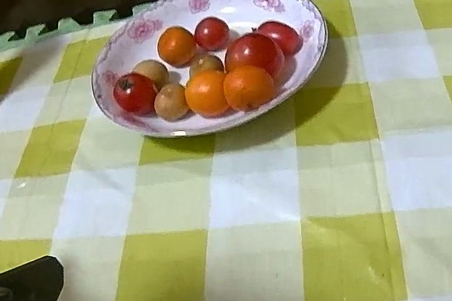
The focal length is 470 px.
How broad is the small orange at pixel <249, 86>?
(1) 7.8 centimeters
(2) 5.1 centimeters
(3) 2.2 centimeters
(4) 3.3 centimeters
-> 4
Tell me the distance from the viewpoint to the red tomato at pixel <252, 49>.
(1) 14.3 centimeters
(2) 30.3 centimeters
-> 2
